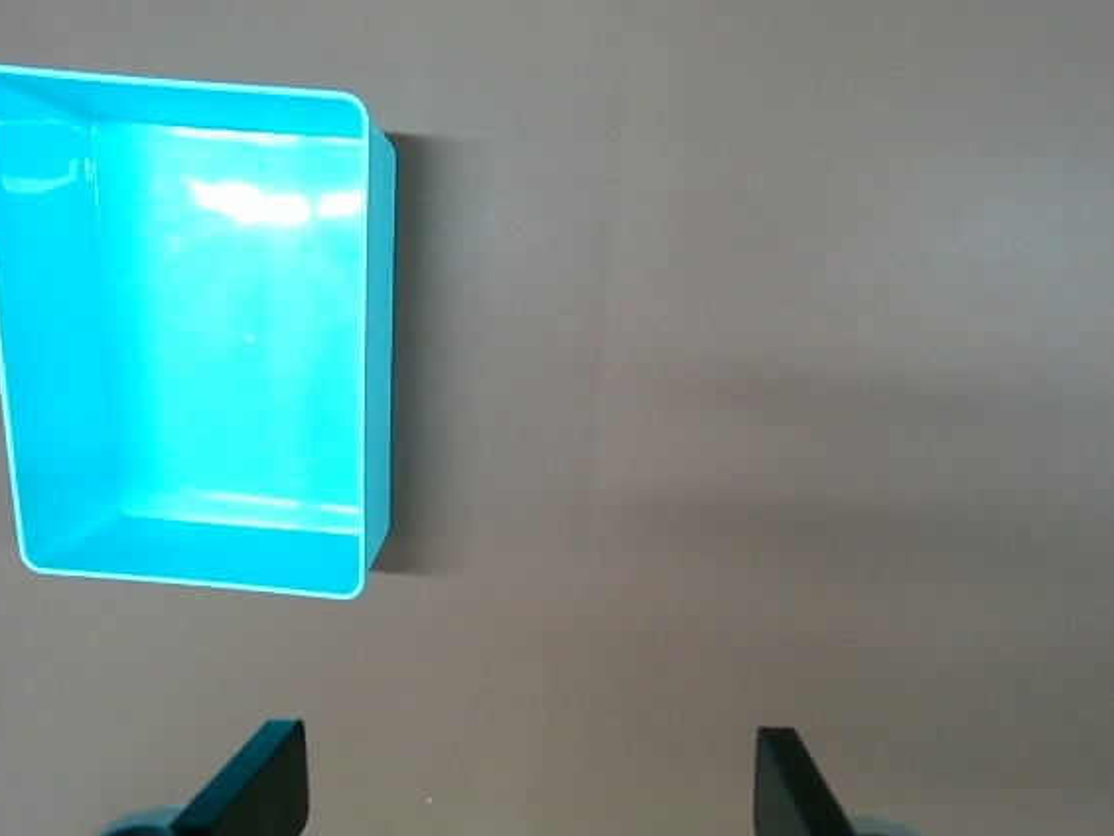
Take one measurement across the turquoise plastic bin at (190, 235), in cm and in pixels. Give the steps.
Real size ≈ 32.1 cm
Opposite edges: (172, 582), (180, 81)
Size in the image = √((180 - 172)² + (582 - 81)²) = 501 px
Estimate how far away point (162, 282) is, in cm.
57.0
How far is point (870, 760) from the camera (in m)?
0.653
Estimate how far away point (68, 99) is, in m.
0.490
